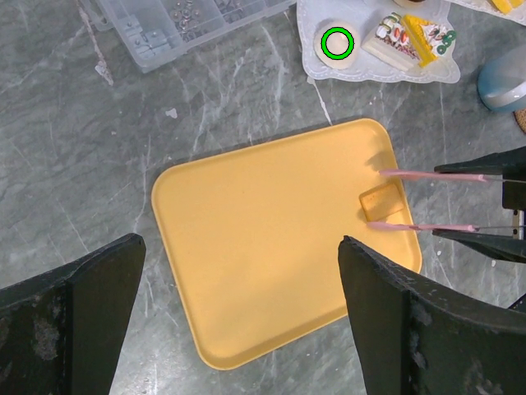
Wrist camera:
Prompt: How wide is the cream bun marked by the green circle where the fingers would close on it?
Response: roughly 5.4 cm

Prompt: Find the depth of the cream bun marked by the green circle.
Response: roughly 41.8 cm

